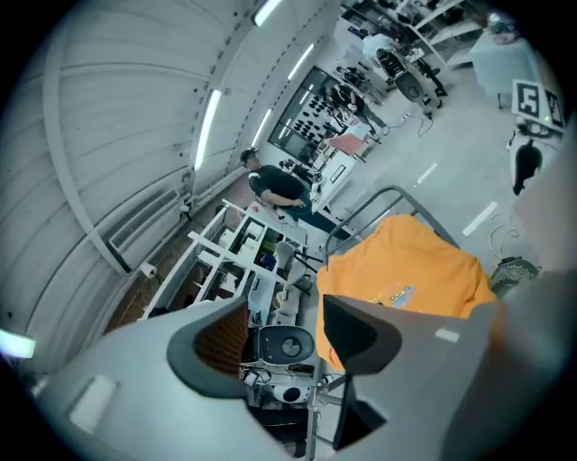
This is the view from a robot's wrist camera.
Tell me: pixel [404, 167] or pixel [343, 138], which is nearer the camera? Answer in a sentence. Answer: The nearer to the camera, of pixel [404, 167] and pixel [343, 138], is pixel [404, 167].
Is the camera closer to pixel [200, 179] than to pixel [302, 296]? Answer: no
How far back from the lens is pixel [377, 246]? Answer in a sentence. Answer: The range from the camera to pixel [377, 246] is 1.2 feet.
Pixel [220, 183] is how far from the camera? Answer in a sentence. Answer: The distance from the camera to pixel [220, 183] is 9.9 feet.
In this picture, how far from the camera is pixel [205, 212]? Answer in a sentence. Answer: The depth at pixel [205, 212] is 9.1 feet.
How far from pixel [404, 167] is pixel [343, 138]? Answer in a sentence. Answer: The actual distance between pixel [343, 138] and pixel [404, 167] is close to 4.3 feet.
